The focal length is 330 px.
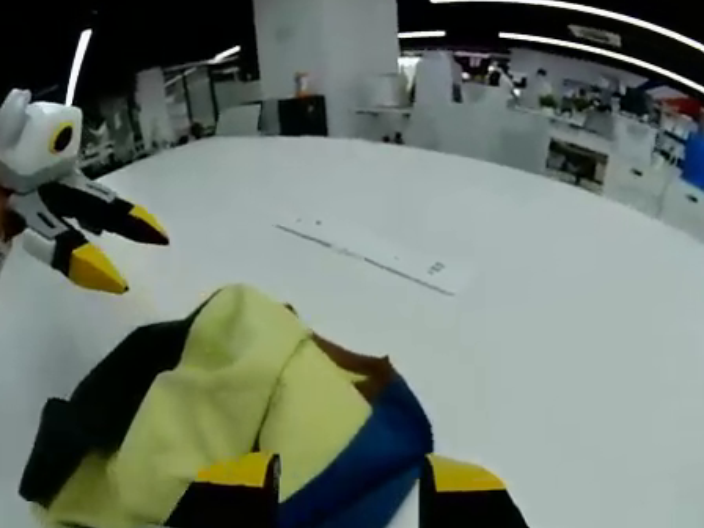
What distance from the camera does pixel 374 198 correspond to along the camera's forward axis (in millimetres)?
578

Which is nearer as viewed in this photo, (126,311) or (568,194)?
(126,311)

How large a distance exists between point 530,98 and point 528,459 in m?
5.72

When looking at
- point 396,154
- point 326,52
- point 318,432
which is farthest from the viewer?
point 326,52

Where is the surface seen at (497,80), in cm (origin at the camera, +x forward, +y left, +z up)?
(382.5, -201.3, 259.7)

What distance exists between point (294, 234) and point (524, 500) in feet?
1.37

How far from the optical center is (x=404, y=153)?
2.989ft

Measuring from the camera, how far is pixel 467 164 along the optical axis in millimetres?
801

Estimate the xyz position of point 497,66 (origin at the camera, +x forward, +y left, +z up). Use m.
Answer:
(3.932, -2.119, 2.942)

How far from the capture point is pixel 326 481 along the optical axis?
144 millimetres

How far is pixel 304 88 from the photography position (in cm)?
266.0

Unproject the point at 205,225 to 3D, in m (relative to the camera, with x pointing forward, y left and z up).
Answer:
(0.536, 0.253, 0.071)

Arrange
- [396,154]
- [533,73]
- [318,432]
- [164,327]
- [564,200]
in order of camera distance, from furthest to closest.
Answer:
1. [533,73]
2. [396,154]
3. [564,200]
4. [164,327]
5. [318,432]

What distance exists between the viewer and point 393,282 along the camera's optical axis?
0.36 metres

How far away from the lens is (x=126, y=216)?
233mm

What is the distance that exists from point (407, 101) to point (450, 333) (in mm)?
2538

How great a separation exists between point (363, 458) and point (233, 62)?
5.82 m

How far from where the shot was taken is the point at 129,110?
13.463 feet

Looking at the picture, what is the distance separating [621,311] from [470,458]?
0.27 metres

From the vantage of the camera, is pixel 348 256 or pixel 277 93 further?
pixel 277 93

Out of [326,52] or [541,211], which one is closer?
[541,211]

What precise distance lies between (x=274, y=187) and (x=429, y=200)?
0.33m

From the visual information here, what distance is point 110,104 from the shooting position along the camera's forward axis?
387.4 centimetres
